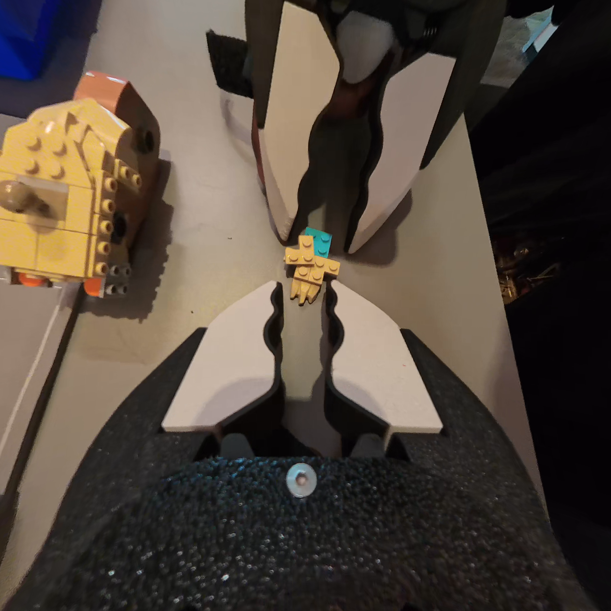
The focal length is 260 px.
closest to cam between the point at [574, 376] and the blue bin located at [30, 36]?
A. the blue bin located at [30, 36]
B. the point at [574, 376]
A
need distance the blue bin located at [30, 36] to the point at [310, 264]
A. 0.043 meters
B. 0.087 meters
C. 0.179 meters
C
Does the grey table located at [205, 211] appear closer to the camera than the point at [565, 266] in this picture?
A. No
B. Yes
B
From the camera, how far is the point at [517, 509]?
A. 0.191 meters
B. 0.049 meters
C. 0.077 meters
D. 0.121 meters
B
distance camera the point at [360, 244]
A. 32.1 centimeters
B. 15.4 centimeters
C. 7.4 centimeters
B
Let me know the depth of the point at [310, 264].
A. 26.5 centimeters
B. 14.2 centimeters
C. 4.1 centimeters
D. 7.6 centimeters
B
